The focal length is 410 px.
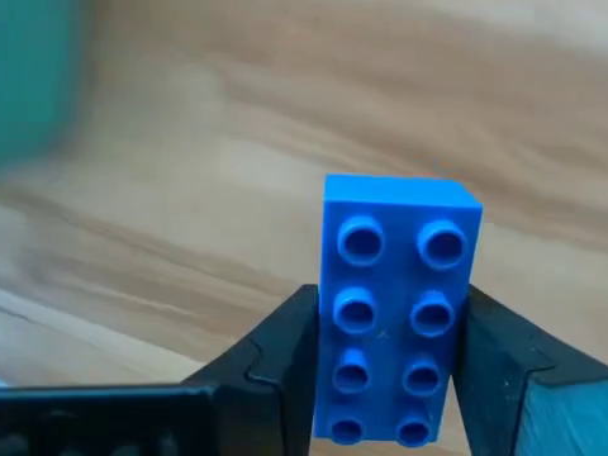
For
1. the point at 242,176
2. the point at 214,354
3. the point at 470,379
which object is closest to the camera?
the point at 470,379

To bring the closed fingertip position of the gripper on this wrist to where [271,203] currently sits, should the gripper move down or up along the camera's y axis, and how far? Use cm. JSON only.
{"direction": "up", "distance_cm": 2.9}

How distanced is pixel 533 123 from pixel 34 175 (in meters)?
0.218

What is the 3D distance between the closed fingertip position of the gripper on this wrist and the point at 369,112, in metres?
0.079

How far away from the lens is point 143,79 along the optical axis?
178mm

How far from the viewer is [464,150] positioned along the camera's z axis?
5.84 inches

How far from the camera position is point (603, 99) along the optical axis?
132 mm

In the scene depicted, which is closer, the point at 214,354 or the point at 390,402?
the point at 390,402

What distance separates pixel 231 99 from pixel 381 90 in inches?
2.39

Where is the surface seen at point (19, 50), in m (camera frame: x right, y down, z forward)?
(-0.124, -0.078, 0.190)

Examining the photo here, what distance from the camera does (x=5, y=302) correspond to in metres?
0.226

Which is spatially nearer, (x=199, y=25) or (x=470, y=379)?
(x=470, y=379)

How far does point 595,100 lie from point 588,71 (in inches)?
0.40

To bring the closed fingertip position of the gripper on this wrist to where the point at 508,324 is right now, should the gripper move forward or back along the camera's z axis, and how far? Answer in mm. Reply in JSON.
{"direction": "back", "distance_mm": 33}

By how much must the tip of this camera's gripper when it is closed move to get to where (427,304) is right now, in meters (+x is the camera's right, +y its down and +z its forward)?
(0.006, -0.003, -0.025)

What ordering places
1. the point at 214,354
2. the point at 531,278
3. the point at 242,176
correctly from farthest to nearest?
the point at 214,354, the point at 242,176, the point at 531,278

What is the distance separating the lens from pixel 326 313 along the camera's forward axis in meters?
0.090

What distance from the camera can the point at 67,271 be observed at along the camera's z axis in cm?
21.1

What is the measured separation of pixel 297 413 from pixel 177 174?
0.132 metres

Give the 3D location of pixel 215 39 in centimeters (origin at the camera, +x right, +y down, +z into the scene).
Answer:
(-3.4, -7.4, 16.5)

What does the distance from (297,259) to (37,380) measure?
0.546ft

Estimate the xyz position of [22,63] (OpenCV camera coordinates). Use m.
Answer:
(-0.124, -0.072, 0.192)

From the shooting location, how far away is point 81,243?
0.205 metres

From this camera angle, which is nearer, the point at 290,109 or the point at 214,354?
the point at 290,109

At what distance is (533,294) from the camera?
0.499 ft

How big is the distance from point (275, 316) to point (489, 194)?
0.104 meters

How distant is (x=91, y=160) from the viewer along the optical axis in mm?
193
